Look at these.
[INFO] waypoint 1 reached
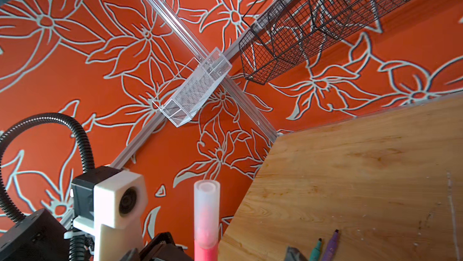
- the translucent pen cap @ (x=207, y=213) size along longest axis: 3.8cm
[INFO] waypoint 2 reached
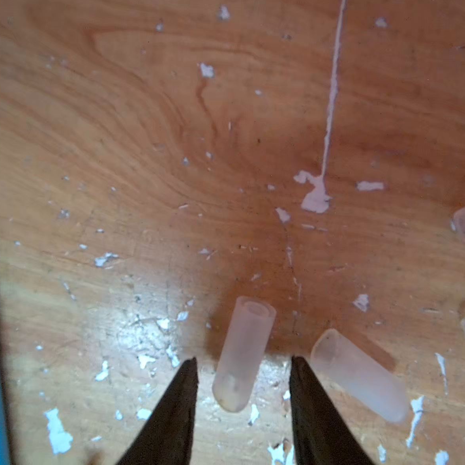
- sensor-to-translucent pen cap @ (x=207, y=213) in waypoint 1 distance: 12.2cm
